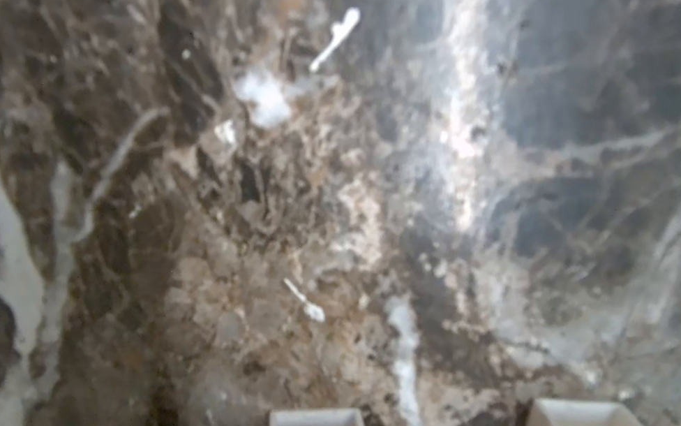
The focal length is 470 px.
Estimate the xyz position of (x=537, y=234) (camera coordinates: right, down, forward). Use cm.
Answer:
(3.3, 0.3, 8.7)

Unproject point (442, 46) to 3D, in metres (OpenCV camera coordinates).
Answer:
(0.015, -0.024, 0.074)

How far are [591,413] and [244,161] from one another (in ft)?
0.261

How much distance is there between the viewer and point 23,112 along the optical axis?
6.7 centimetres

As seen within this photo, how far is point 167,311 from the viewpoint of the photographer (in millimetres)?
82

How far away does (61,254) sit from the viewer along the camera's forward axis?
0.248 ft

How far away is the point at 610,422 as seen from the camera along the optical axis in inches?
3.82

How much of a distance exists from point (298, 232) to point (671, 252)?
65mm

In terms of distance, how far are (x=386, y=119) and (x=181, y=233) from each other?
3.8cm

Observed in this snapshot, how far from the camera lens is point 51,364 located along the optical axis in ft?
0.270

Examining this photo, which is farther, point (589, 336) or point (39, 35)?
point (589, 336)

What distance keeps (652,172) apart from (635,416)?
0.048 m

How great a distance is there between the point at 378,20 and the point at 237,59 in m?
0.022

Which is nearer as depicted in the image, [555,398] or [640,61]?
[640,61]

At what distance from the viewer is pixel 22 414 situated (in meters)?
0.085

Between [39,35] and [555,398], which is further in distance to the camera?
[555,398]

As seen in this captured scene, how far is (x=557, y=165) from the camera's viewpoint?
84 mm

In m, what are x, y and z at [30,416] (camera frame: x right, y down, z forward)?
(-0.062, 0.038, 0.085)

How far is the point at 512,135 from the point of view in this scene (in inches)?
3.18

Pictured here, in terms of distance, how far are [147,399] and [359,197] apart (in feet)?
0.181

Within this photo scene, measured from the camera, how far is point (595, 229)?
8.9cm
